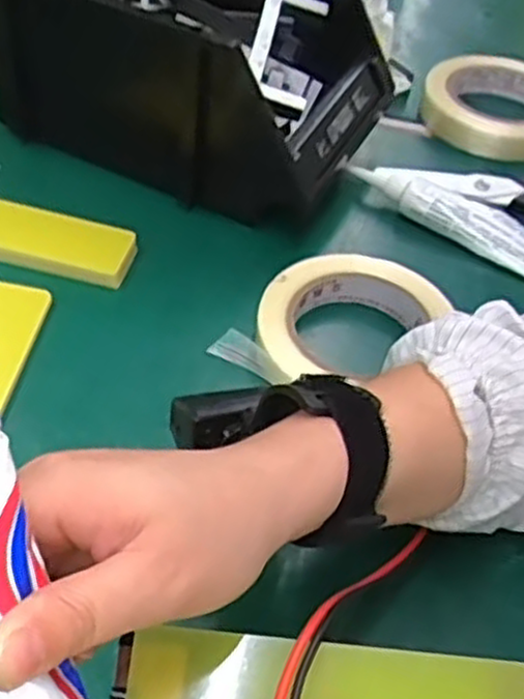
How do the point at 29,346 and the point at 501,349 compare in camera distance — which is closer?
the point at 501,349

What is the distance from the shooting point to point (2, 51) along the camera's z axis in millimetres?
520

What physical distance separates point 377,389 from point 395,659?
10.6 cm

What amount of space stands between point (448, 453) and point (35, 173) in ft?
1.19

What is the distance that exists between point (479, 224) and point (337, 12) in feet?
0.54

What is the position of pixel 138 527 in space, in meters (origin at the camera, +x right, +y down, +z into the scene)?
(-0.036, 0.052, 0.225)

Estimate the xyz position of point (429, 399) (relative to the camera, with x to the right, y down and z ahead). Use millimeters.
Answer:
(65, 20, 317)

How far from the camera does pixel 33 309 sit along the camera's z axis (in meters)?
0.47

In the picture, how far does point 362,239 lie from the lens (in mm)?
555

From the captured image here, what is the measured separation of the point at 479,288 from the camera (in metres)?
0.54

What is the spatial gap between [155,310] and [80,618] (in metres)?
0.29

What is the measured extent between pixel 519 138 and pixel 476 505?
36.8cm

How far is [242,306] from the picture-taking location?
18.93 inches

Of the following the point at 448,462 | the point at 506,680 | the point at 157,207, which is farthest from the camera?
the point at 157,207

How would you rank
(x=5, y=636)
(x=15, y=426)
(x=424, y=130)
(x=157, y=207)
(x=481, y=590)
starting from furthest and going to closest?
(x=424, y=130), (x=157, y=207), (x=15, y=426), (x=481, y=590), (x=5, y=636)

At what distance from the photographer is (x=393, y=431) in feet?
0.97

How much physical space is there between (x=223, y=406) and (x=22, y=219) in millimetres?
239

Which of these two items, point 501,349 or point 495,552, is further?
point 495,552

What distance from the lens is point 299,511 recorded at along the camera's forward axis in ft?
0.86

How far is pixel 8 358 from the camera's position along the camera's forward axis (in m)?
0.46

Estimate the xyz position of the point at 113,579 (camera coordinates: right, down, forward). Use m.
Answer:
(-0.041, 0.064, 0.214)

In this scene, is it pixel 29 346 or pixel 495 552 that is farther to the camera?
pixel 29 346

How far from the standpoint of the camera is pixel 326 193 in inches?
21.97
